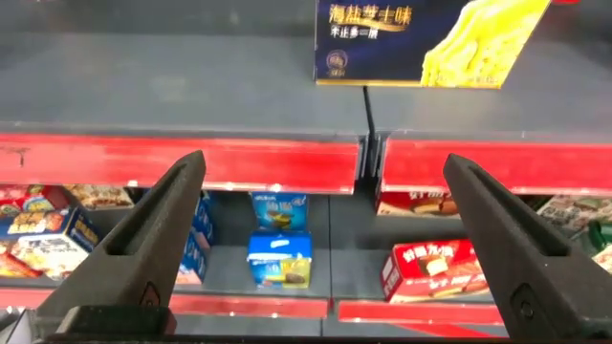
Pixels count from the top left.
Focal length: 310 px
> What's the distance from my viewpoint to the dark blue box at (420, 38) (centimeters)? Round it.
~24 centimeters.
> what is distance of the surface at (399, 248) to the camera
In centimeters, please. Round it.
~49 centimeters.
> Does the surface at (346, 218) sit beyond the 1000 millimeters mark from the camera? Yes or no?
No.
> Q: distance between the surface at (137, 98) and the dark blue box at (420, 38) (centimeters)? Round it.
~23 centimeters.
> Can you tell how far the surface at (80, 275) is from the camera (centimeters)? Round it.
~7 centimeters.
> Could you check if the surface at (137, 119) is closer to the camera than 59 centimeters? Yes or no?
Yes.
